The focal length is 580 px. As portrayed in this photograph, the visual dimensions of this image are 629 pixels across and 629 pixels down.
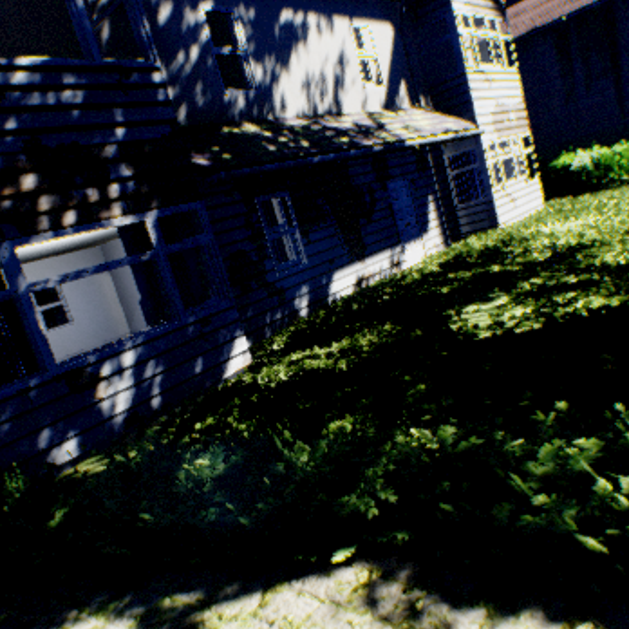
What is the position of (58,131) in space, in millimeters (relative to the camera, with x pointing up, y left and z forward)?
(2205, 3123, 6956)

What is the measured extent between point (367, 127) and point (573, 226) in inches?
241

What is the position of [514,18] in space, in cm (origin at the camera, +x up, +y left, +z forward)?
(1341, -897, 2862)

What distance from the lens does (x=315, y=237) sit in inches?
492

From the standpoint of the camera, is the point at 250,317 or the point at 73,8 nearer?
the point at 73,8

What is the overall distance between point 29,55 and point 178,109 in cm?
969

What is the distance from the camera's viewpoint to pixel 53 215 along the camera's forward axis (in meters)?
6.74

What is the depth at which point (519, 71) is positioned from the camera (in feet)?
92.4

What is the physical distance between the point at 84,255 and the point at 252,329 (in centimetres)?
1089

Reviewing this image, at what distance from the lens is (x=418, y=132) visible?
14185mm

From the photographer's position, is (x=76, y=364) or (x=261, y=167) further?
(x=261, y=167)

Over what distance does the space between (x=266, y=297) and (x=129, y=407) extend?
14.6 feet

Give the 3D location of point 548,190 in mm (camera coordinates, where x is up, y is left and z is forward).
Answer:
(4934, -9398, 25013)

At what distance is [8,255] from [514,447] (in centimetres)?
549

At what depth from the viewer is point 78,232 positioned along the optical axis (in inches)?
274

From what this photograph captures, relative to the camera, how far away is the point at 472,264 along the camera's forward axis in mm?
12945

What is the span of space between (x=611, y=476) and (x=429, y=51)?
2076 centimetres

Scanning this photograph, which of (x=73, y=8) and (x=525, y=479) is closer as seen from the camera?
(x=525, y=479)

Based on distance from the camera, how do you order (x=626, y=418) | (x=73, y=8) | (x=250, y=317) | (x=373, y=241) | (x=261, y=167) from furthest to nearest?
(x=373, y=241), (x=250, y=317), (x=261, y=167), (x=73, y=8), (x=626, y=418)

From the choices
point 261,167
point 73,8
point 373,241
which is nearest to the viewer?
point 73,8

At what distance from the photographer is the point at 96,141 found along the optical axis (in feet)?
24.1

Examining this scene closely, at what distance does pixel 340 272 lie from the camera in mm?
13047

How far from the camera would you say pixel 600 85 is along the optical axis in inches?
1045
